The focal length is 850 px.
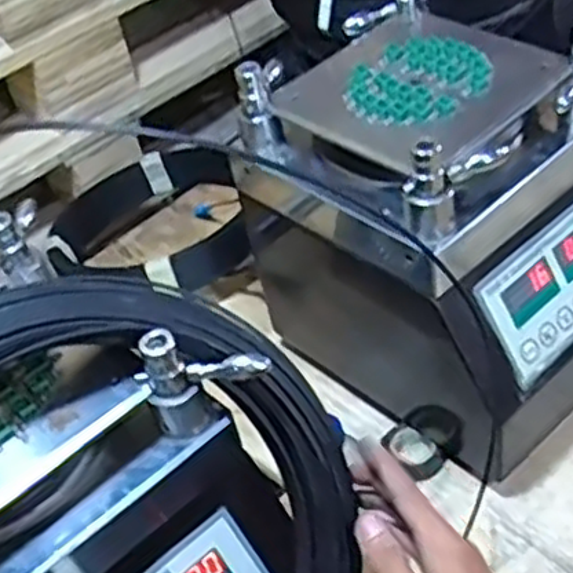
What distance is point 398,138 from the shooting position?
0.61m

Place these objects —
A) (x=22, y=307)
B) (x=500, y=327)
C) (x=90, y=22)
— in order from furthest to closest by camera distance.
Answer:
1. (x=90, y=22)
2. (x=500, y=327)
3. (x=22, y=307)

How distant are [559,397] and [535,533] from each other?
14.2cm

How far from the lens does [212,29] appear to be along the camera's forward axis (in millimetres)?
1198

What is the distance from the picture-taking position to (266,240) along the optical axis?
744 millimetres

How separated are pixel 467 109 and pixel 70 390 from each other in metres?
0.34

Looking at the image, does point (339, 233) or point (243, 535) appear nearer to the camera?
point (243, 535)

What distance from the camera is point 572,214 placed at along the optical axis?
2.176ft

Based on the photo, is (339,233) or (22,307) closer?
(22,307)

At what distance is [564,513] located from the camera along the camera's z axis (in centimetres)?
67.3

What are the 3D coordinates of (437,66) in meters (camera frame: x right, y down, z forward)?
(0.114, -0.163, 0.662)

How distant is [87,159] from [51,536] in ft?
2.32

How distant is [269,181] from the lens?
2.288ft

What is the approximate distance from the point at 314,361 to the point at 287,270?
115 millimetres

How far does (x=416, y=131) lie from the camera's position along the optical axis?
24.16 inches

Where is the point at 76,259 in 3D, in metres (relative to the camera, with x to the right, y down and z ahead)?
(-0.239, -0.028, 0.989)

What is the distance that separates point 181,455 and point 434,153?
0.813ft

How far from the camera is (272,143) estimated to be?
0.69 m

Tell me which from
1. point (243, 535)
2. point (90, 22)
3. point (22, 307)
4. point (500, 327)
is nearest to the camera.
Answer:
point (22, 307)

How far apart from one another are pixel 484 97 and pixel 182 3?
0.66 metres

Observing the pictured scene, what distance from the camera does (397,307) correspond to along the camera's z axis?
0.69 meters

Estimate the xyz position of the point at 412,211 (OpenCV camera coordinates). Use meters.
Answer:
(0.085, -0.049, 0.579)

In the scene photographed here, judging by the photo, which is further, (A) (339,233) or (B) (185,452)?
(A) (339,233)
